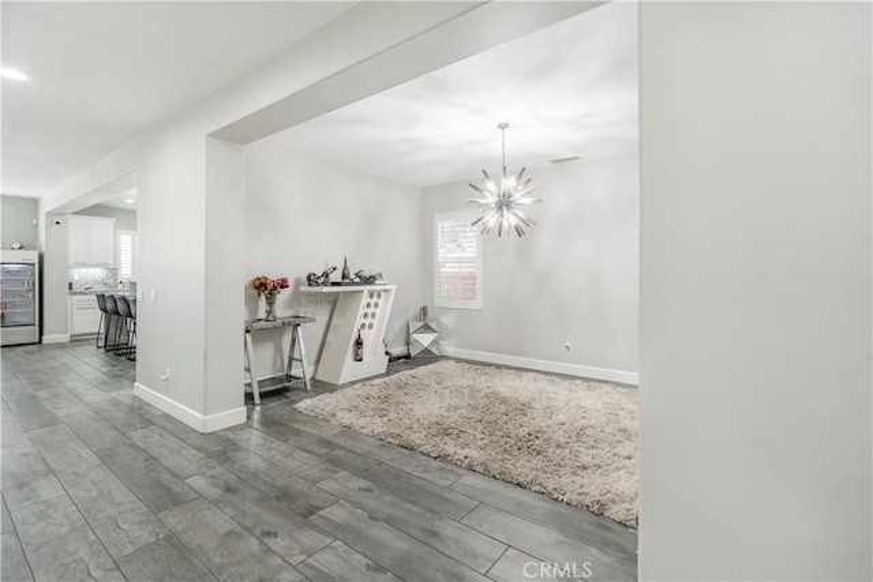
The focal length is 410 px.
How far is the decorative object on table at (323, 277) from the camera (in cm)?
502.0
